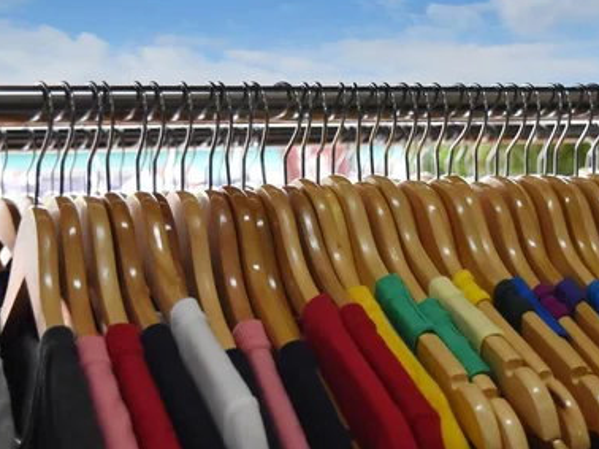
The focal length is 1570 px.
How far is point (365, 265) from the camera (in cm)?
125.0
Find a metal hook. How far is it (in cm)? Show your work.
Pixel: (46, 137)
Edges: (37, 200), (48, 86)
Size in pixels = sqrt((48 - 37)^2 + (200 - 86)^2) = 115 px
Physical size ≈ 9.0 cm
Distance from the camera = focal length * physical size / size in pixels = 1570 * 9.0 / 115 = 122.9 cm
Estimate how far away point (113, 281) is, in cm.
116.3
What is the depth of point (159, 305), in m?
1.175
